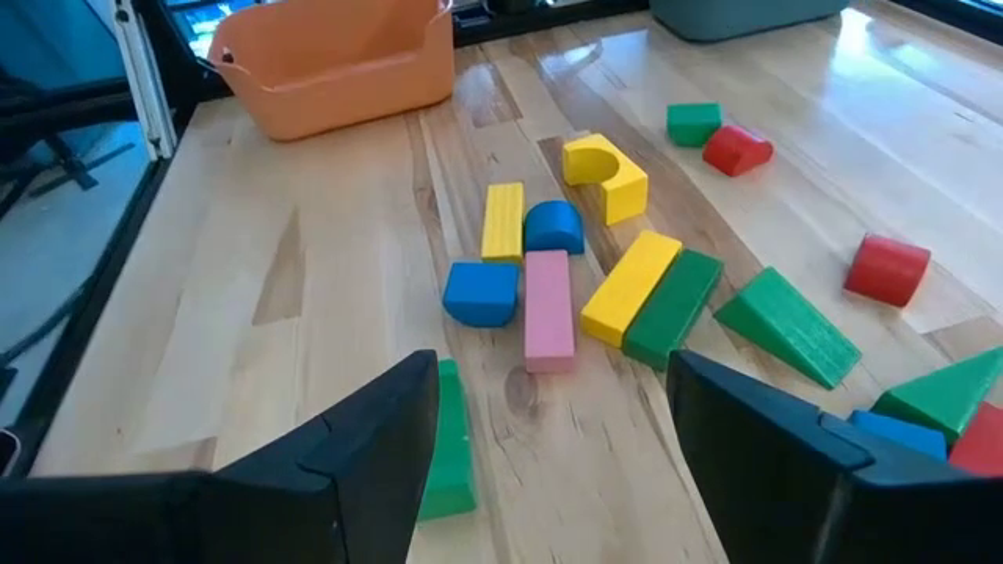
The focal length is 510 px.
Does a 5 centimetres opening suffice to grasp the pink bar at (549,276) across its width? True or false?
Answer: True.
How far back from the lens is the yellow arch at (597,165)?
Answer: Approximately 34.8 centimetres.
The pink bar at (549,276) and the small red block at (889,260): distance?
Answer: Approximately 17.5 centimetres.
